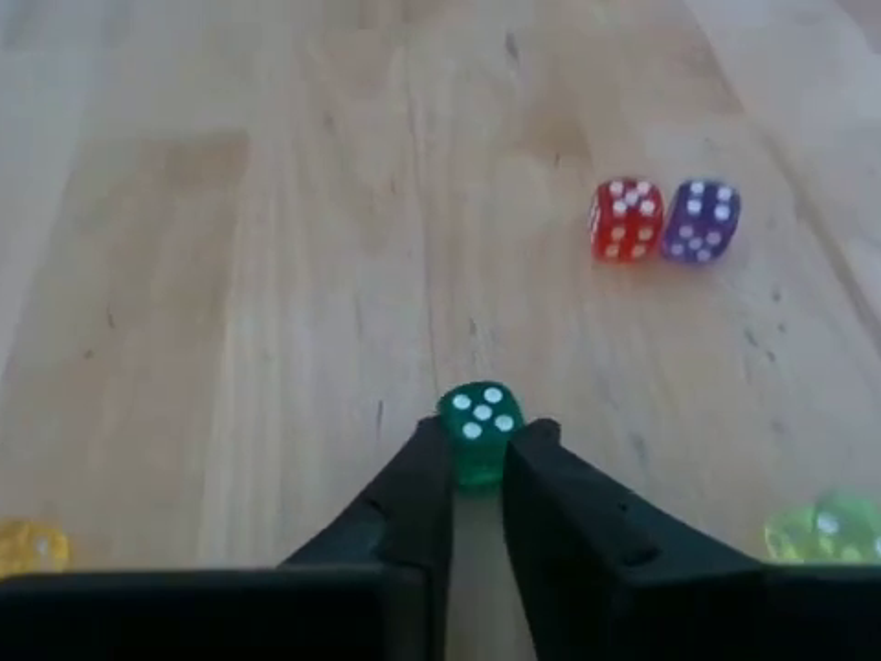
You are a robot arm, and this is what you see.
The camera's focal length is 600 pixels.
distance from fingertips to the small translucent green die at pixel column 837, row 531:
5.9cm
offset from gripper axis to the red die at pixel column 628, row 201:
right by 3.5cm; up by 3.9cm
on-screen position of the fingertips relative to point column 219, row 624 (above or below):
above
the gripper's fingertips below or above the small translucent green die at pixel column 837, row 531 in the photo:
above
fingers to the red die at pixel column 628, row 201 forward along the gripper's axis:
3.4cm
